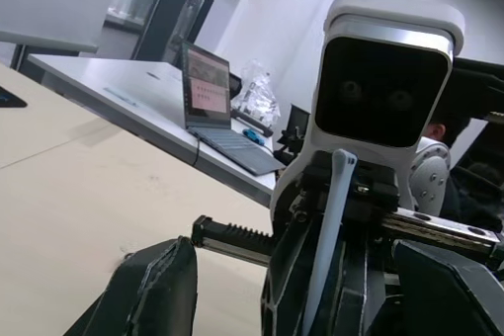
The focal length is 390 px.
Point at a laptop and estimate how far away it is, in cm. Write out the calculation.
Position in the image: (206, 71)
Edges: (181, 48), (248, 171)
Size in pixels = sqrt((248 - 181)^2 + (171 - 48)^2) = 140 px
Actual size ≈ 35.2 cm
Distance = focal length * actual size / size in pixels = 390 * 35.2 / 140 = 98.1 cm
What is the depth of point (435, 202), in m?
0.268
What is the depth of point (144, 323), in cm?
6.1
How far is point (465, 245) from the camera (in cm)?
13.4
